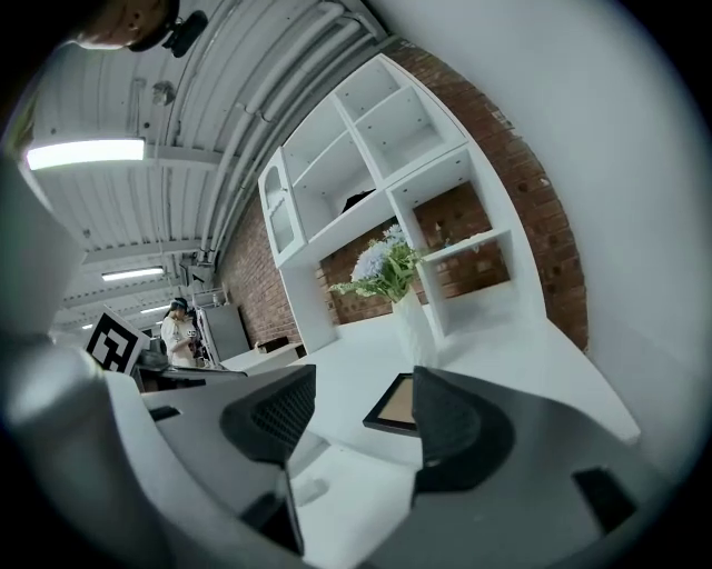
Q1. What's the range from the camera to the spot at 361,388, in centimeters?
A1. 36.5

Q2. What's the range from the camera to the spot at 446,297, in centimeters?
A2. 68.5

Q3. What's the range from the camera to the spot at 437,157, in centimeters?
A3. 37.5

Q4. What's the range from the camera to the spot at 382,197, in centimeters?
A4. 52.6

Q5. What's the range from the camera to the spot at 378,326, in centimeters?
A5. 81.8

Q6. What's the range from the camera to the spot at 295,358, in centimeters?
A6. 130.3

